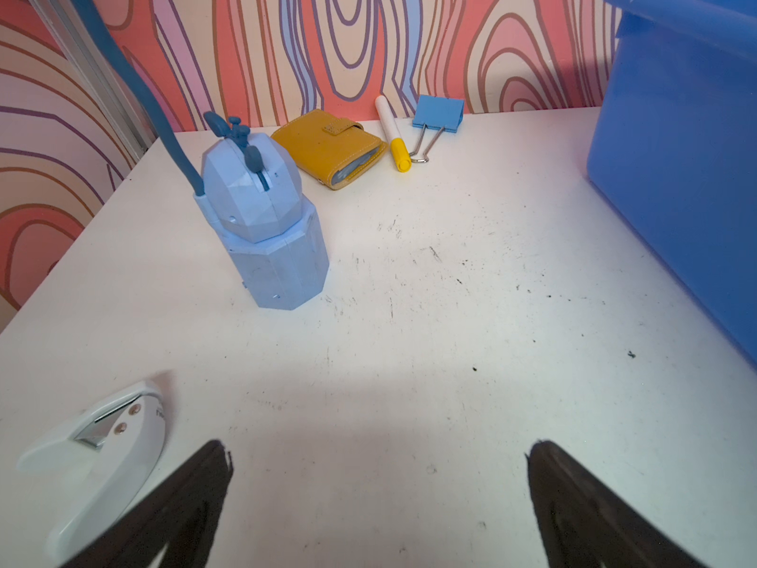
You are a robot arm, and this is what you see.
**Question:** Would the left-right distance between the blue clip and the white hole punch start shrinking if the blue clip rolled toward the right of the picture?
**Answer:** no

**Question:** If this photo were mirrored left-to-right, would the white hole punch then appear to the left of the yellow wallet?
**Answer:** no

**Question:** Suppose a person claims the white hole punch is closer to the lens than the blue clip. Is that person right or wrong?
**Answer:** right

